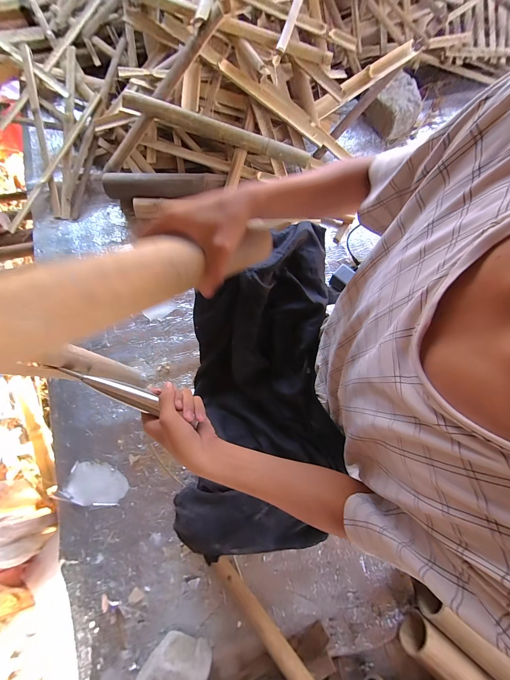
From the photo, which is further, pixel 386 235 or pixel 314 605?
pixel 314 605

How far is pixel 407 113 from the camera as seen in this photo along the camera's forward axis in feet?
2.631

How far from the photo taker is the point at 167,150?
30.82 inches

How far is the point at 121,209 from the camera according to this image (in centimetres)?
84.1

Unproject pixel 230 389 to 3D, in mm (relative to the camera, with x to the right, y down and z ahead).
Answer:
(-60, 120, 624)

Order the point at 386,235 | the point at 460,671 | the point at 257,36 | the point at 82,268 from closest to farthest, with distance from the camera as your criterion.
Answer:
the point at 82,268 < the point at 386,235 < the point at 460,671 < the point at 257,36

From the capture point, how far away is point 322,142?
73.7 centimetres

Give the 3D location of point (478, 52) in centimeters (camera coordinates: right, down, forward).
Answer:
(72.8, -93.6, 81.8)

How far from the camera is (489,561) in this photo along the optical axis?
0.170 meters

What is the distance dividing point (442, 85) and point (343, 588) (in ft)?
5.393

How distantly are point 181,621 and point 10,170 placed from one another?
83.01 inches

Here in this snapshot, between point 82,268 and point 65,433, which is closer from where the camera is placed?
point 82,268

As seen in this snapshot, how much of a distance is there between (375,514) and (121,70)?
1131mm

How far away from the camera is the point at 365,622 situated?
1.949 ft

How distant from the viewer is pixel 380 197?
1.119 ft

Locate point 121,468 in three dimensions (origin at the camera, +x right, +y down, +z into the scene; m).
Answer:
(-0.361, 0.345, 0.690)

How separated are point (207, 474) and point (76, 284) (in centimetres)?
28.5

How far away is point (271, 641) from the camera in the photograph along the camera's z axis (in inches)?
21.50

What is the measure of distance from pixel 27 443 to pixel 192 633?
1.034 metres

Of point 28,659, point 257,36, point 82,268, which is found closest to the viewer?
point 82,268

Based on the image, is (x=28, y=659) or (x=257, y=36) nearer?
(x=257, y=36)

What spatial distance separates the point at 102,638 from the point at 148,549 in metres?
0.202

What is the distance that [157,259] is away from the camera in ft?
0.850
